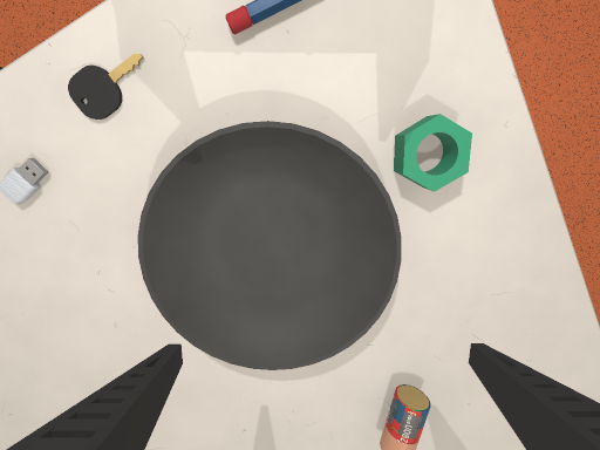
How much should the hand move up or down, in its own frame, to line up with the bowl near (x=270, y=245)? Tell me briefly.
Roughly 0.5 centimetres up.
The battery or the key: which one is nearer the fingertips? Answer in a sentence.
The battery is closer.
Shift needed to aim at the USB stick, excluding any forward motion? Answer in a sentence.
The offset is 18.3 centimetres to the left and 4.8 centimetres up.
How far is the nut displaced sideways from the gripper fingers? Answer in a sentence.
I'd say 8.4 centimetres to the right.
